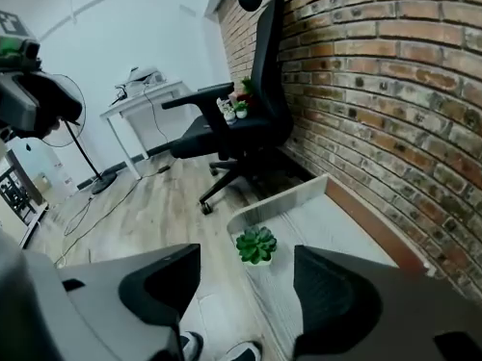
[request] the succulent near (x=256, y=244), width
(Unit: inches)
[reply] Approx. 2.8 in
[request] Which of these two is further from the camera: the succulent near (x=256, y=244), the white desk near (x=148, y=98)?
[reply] The white desk
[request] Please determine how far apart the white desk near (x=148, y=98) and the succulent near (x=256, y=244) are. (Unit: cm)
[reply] Approx. 140.1 cm
